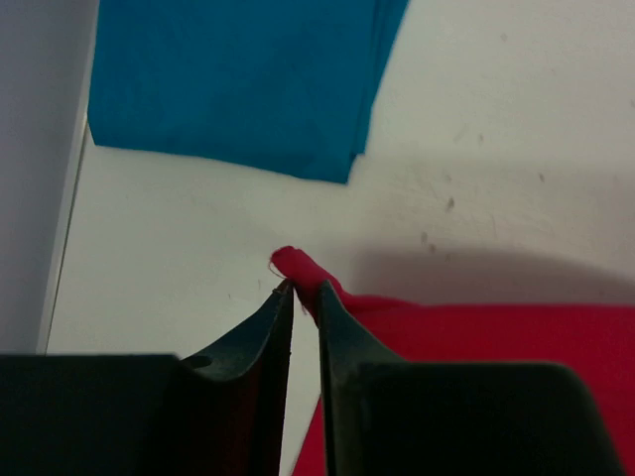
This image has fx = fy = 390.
Question: I need to know whether the cloth at pixel x=256, y=83 is less than 3 inches from the hand's fingertips. (yes/no)
Answer: No.

